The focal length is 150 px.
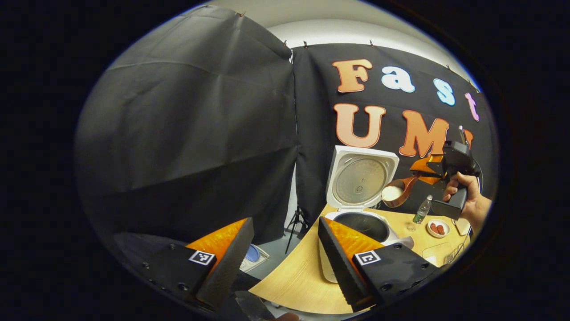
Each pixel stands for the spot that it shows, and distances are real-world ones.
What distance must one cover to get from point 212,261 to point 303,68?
1.329 m

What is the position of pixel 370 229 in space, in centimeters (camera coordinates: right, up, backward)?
(32.1, -28.5, -41.1)

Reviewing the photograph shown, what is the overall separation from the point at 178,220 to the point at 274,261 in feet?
3.839

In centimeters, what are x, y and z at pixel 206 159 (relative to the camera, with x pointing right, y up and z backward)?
(-27.9, 1.3, -45.1)

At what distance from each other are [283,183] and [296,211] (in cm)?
50.2

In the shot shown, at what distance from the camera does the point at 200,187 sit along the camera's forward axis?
0.450 metres

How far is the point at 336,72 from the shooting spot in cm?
81.5

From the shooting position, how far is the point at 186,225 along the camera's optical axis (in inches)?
15.86

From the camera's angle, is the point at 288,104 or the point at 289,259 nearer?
the point at 289,259

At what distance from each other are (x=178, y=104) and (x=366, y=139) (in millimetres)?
974

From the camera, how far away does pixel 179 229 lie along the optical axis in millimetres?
373

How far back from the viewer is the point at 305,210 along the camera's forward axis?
1.273 meters

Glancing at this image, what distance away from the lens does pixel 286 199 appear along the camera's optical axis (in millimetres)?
1253

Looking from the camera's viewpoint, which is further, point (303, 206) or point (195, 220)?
point (303, 206)

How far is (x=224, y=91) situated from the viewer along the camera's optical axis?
1.531ft

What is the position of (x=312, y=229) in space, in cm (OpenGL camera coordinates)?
(12.7, -34.8, -58.1)

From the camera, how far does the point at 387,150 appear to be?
708 mm

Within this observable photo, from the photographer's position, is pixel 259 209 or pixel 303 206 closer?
pixel 259 209

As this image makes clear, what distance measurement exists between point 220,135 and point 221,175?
181 millimetres

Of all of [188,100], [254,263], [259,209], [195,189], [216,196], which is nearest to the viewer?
[188,100]

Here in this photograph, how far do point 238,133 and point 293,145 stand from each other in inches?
22.46

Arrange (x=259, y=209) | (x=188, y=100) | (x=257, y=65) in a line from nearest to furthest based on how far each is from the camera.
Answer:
1. (x=188, y=100)
2. (x=257, y=65)
3. (x=259, y=209)

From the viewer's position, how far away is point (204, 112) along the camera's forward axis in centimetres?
40.9
